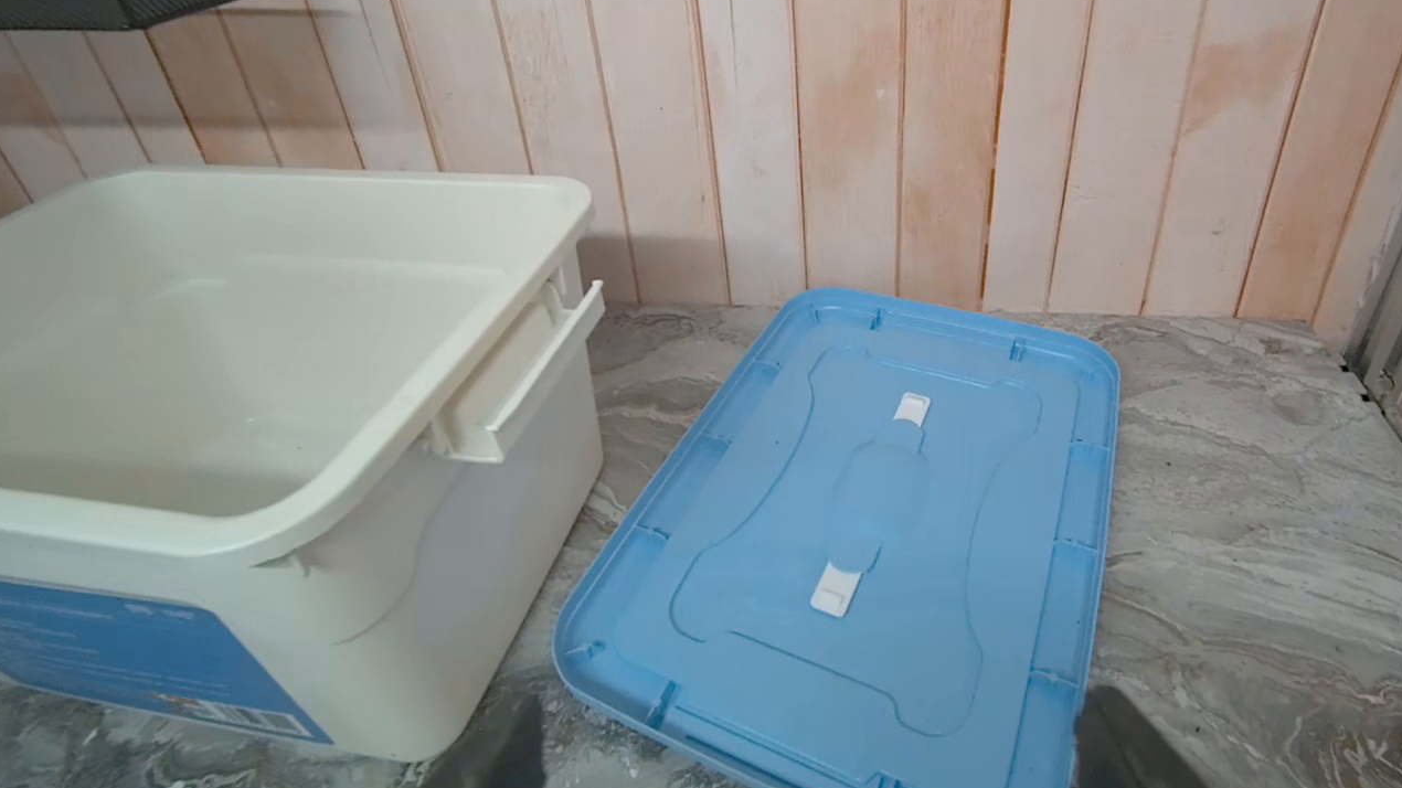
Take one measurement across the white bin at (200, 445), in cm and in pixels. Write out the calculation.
Real size ~ 28.2 cm
Edge pixels: (192, 716), (204, 169)
Size in pixels = sqrt((204 - 192)**2 + (716 - 169)**2) = 547 px
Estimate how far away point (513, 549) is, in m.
0.358
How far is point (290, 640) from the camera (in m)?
0.263
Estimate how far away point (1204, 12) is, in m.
0.459
